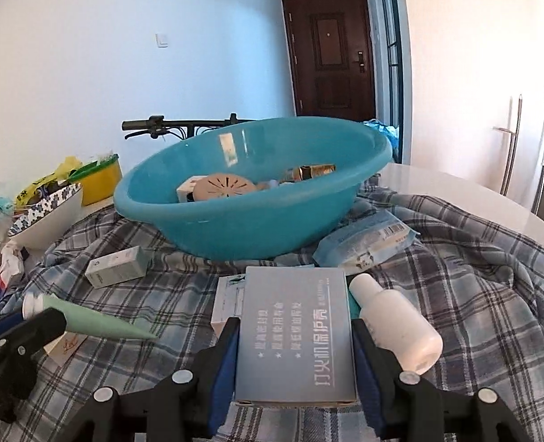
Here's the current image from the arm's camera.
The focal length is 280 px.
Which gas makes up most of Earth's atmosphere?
Nitrogen
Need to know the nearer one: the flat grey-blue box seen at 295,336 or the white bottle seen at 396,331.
flat grey-blue box
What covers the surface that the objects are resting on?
They are resting on a rumpled, dark plaid cloth.
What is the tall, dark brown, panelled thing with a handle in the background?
It is a door.
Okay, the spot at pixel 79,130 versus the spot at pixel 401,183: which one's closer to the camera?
spot at pixel 401,183
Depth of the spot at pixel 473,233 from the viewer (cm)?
25.7
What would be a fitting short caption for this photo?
Gripper holding a grey box near a teal basin
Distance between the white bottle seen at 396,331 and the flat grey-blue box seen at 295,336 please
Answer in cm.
8.0
